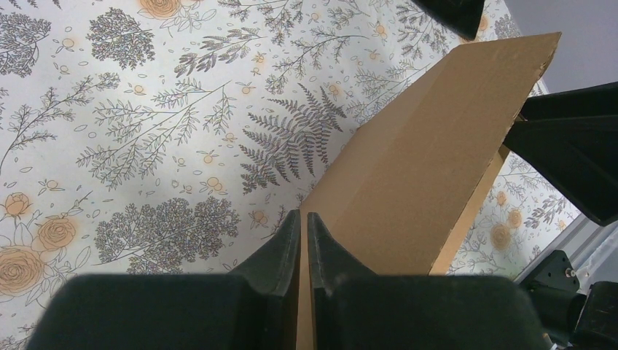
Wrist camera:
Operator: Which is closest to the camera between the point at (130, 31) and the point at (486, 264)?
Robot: the point at (130, 31)
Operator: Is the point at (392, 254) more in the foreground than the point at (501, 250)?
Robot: yes
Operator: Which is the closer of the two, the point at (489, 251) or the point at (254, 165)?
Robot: the point at (254, 165)
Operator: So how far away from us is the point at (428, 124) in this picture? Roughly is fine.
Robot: about 178mm
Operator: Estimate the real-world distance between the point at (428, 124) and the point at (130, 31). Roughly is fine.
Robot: about 309mm
